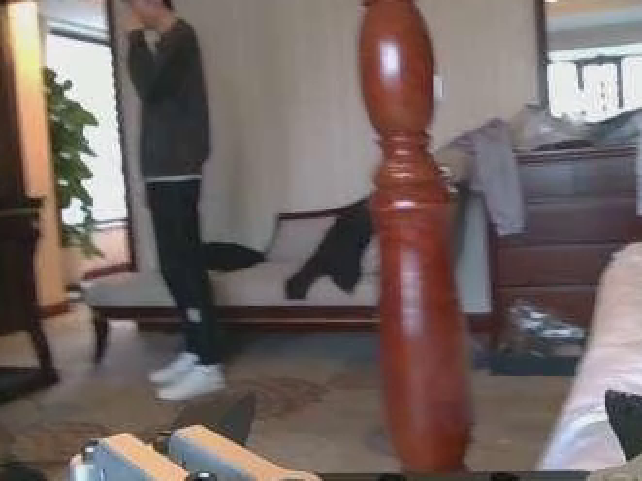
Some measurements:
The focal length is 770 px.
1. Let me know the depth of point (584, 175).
The depth is 122.7 inches.
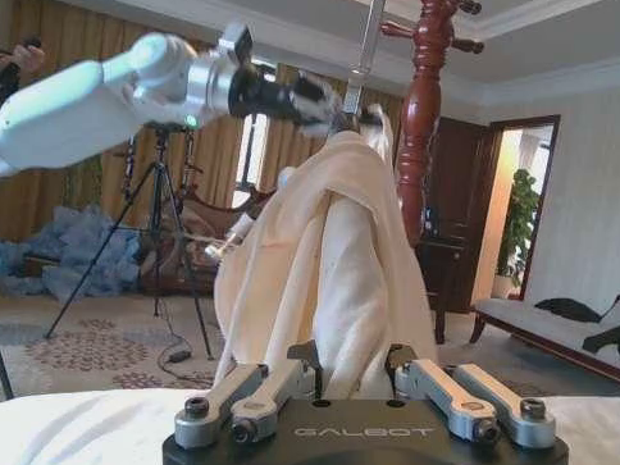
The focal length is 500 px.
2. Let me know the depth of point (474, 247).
The depth is 215.4 inches.
